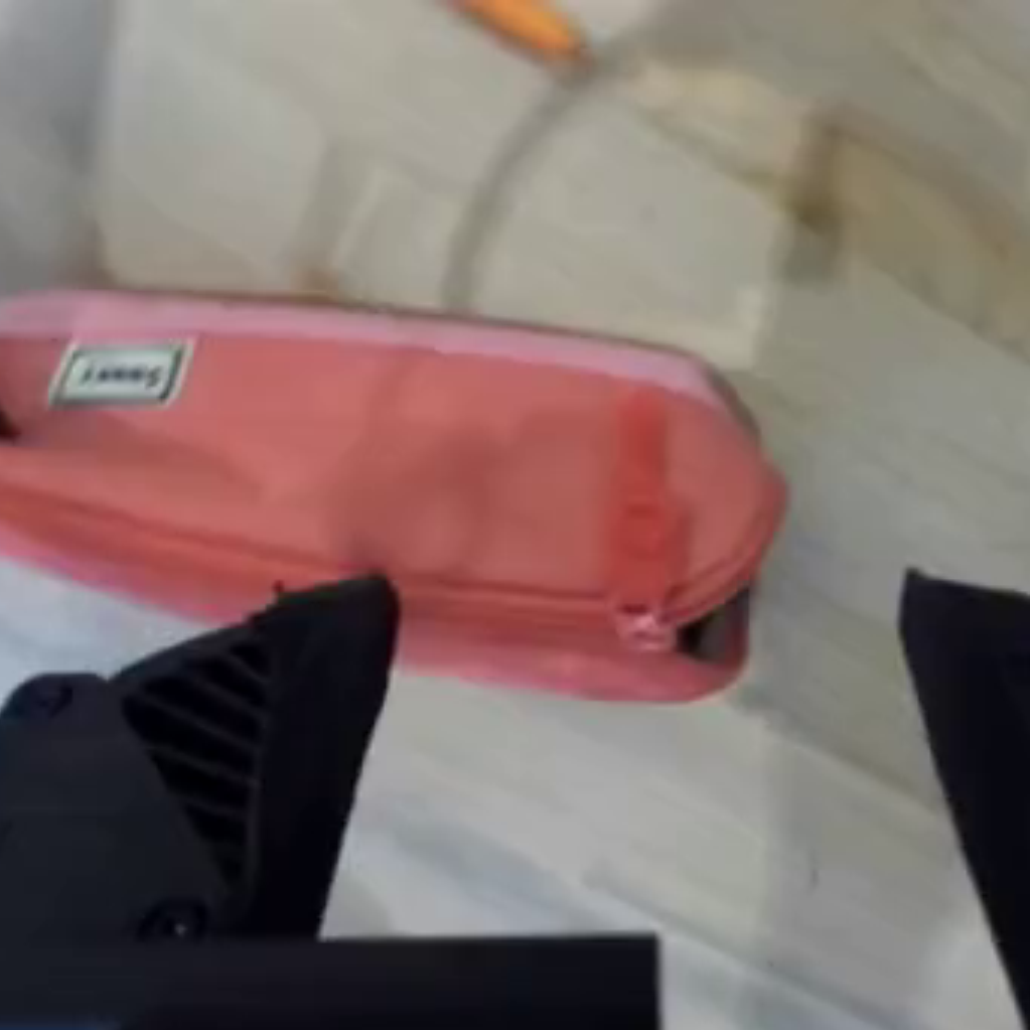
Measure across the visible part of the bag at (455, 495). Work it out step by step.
True size ≈ 19.1 cm
Opposite edges: (15, 426), (764, 544)
Size in the image = sqrt((764 - 15)^2 + (544 - 426)^2) = 758 px
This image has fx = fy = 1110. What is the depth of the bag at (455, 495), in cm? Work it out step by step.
Depth = focal length * true size / size in the image = 1110 * 19.1 / 758 = 28.0 cm
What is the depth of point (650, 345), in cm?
31.8
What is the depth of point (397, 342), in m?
0.29
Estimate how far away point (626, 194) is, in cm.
30.4
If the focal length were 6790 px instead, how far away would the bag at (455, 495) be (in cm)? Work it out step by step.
Depth = focal length * true size / size in the image = 6790 * 19.1 / 758 = 171.1 cm
